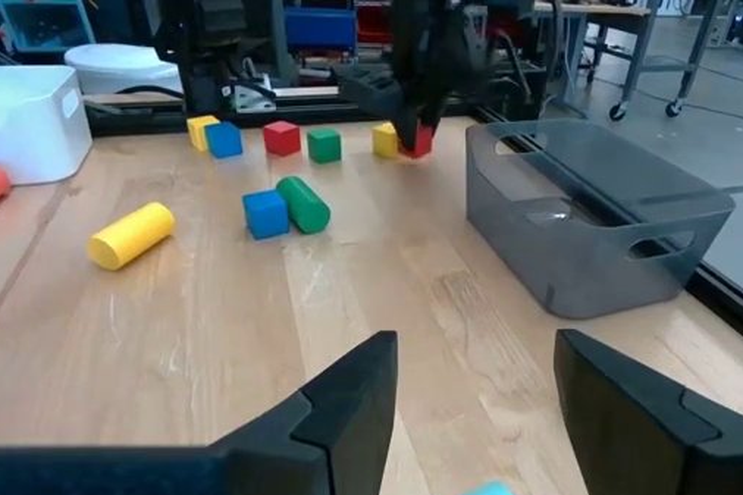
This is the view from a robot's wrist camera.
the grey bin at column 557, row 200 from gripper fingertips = 41.5 cm
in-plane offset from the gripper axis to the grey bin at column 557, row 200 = right: 12.1 cm, down: 5.3 cm
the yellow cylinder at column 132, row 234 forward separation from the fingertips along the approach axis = 25.1 cm
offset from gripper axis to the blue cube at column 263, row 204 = left: 15.2 cm, down: 3.5 cm
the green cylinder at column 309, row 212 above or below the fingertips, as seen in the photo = above
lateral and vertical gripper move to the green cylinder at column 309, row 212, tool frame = left: 11.6 cm, down: 4.3 cm
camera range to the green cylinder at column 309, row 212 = 40.8 cm
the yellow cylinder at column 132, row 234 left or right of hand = left
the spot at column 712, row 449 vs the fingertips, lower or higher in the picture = lower
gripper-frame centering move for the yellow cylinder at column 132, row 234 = left: 23.9 cm, down: 4.7 cm
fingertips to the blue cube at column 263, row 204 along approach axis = 29.6 cm
